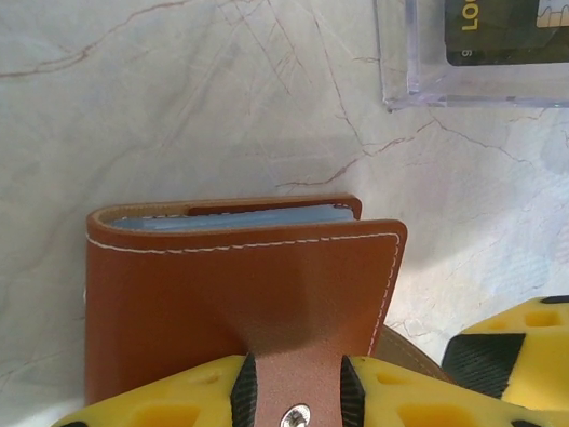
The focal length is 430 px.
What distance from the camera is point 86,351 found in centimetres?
8.2

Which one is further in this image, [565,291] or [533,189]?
[565,291]

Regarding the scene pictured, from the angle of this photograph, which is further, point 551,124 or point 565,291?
point 565,291

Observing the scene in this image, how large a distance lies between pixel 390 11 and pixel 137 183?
0.080 m

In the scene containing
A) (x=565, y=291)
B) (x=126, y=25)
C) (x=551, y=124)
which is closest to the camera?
(x=126, y=25)

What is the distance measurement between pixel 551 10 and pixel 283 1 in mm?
69

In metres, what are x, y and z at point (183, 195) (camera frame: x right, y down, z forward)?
(-0.022, -0.004, 0.093)

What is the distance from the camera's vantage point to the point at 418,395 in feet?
0.228

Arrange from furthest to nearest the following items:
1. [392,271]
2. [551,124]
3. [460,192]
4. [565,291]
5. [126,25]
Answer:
[565,291], [551,124], [460,192], [392,271], [126,25]

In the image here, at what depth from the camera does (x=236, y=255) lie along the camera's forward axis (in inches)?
3.26

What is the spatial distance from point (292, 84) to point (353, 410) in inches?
2.85

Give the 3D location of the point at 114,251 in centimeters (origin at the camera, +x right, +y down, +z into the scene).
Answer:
(-2.9, 0.6, 7.3)

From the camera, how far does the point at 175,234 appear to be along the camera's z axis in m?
0.077

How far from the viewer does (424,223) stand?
0.164 m

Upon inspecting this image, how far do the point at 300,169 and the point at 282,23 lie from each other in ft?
0.118

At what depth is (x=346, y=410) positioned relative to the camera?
88mm

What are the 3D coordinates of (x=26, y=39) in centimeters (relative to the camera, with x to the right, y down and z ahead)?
(-4.0, -2.7, 6.7)

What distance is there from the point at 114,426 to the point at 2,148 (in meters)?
0.047

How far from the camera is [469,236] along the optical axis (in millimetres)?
194

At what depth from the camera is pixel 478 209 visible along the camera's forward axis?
0.628 feet

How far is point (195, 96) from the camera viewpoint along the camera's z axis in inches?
3.44

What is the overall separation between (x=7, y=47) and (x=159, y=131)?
2.8cm

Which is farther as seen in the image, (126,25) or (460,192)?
(460,192)
